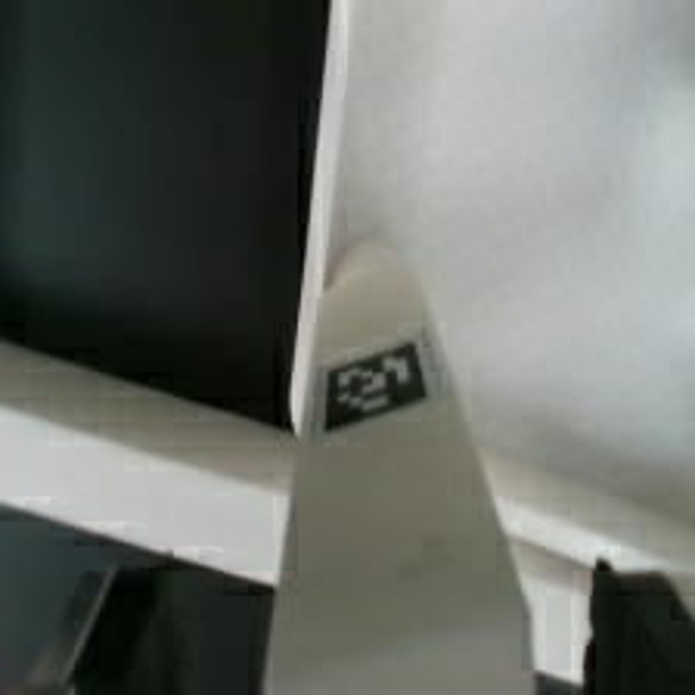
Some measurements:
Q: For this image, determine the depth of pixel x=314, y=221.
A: approximately 15.3 cm
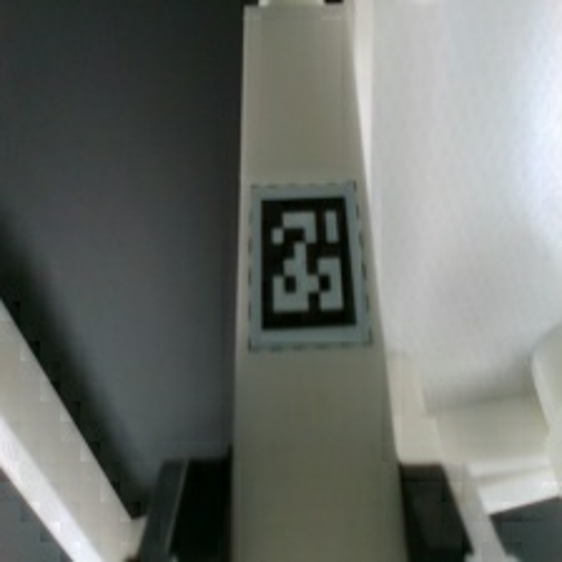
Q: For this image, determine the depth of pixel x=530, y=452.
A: approximately 23.3 cm
